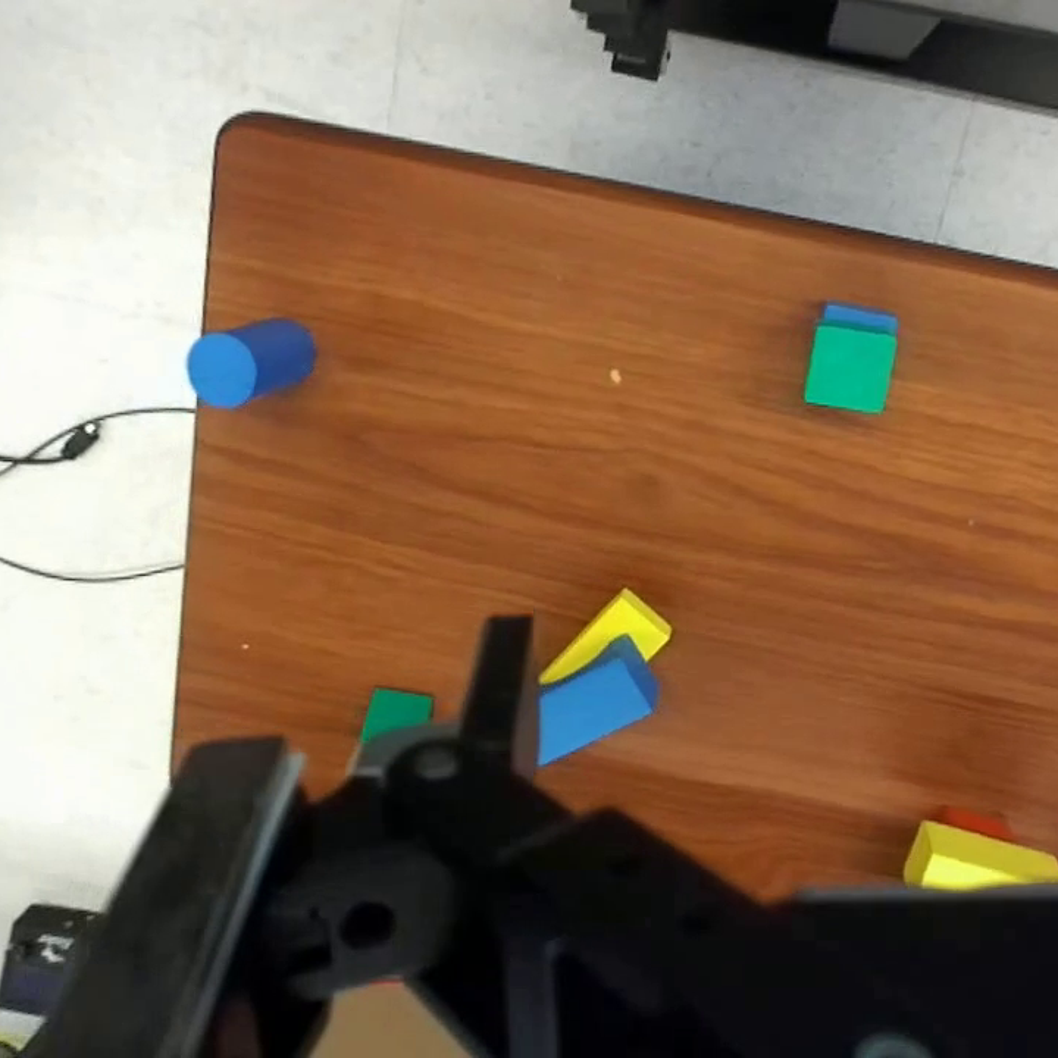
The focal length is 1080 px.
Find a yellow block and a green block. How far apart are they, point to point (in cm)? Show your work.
Yellow block: pixel (628, 619), depth ≈ 48.9 cm
Green block: pixel (850, 362), depth ≈ 39.9 cm
Offset in the image plane ≈ 13.3 cm
Depth offset = 48.9 - 39.9 = 9.0 cm
Straight-line distance = √(offset in the image plane² + depth offset²) = √(13.3² + 9.0²) = 16.1 cm
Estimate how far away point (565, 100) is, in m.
1.20
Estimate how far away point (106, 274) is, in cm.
134.3
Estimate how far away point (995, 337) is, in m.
0.45
